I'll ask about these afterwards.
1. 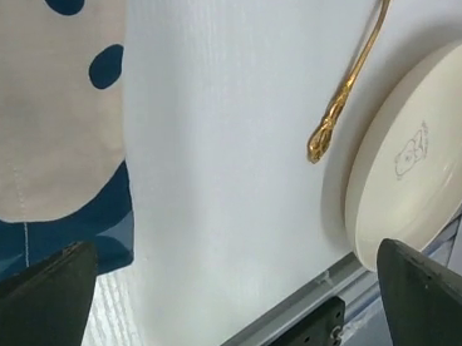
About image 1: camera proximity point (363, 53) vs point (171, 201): Point (171, 201).
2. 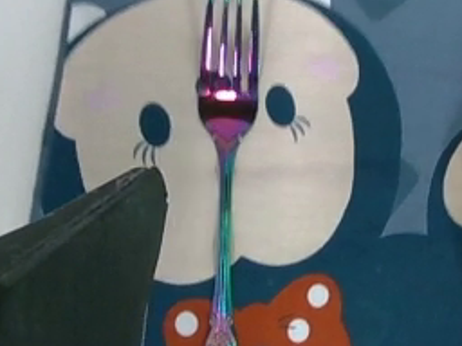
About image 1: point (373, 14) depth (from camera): 29.5 centimetres.
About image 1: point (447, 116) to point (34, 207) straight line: 34.4 centimetres.
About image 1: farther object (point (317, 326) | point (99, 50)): Point (317, 326).
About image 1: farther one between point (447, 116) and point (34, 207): Point (447, 116).
